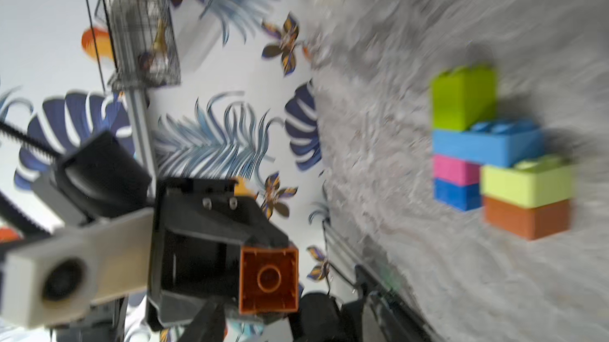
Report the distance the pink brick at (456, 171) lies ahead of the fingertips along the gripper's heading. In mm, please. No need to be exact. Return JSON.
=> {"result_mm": 129}
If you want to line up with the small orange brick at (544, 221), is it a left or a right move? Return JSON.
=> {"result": "right"}
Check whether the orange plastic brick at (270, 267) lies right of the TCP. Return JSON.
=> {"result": false}
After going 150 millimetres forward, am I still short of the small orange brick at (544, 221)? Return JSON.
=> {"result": false}
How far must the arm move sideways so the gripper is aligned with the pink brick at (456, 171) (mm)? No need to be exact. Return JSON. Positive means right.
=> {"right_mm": 126}
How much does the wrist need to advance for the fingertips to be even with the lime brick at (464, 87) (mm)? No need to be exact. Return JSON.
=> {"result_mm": 139}
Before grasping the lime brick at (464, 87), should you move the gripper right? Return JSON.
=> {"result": true}
